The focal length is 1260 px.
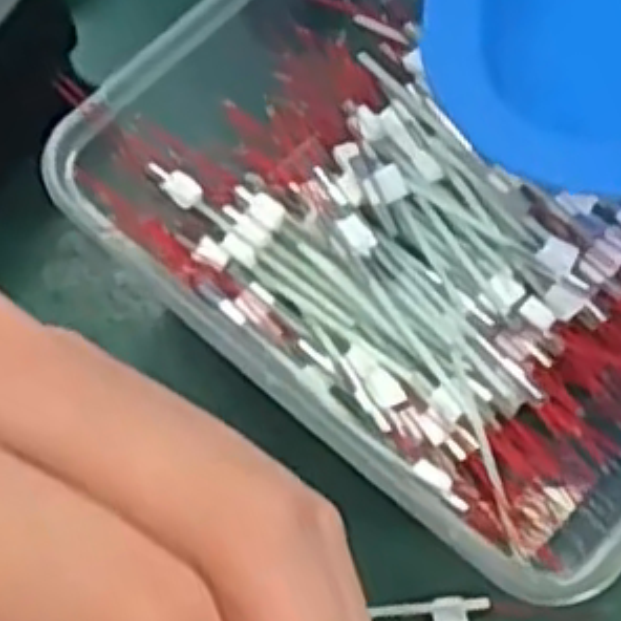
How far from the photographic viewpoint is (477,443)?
308mm

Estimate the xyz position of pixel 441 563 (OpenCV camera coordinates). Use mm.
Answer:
(34, 65, 320)

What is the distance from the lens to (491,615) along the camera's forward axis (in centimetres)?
32.0

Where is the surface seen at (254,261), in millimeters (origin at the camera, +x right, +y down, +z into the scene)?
(-14, -12, 317)

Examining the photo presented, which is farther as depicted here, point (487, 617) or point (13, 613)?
point (487, 617)

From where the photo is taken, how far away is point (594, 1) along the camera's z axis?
0.31 metres

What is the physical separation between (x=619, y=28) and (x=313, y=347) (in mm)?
109

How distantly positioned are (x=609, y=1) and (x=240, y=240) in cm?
10.9

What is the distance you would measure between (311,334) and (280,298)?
0.01 meters

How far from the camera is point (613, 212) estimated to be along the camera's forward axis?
0.31 metres

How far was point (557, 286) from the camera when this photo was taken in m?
0.31

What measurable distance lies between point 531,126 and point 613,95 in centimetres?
3.2

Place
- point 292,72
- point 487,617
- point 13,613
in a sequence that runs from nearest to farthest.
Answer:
point 13,613, point 487,617, point 292,72

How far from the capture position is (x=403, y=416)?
306mm

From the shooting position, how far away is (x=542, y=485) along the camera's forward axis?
0.31 m

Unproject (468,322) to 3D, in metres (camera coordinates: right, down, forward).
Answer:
(0.040, 0.003, 0.312)

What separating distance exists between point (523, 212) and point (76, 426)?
0.613ft

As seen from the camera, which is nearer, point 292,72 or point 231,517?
point 231,517

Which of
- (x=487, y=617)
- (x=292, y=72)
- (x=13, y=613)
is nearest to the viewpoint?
(x=13, y=613)

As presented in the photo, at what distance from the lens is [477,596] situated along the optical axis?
31.9 centimetres

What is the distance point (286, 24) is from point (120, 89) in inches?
2.42

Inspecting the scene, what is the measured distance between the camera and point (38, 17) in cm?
35.9
